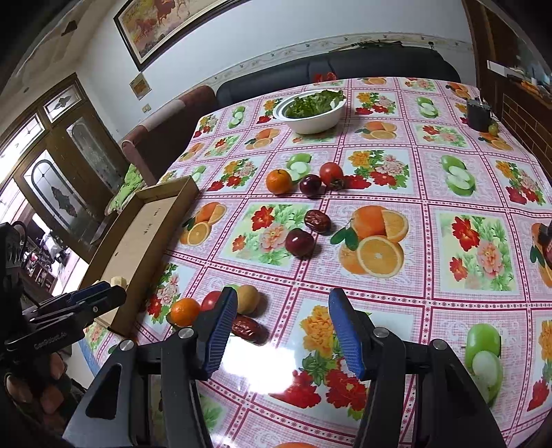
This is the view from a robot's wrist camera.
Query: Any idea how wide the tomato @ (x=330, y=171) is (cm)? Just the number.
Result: 3.0
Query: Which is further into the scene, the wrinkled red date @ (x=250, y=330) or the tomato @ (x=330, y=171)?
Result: tomato
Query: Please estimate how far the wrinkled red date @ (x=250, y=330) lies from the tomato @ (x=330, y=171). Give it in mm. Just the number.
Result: 199
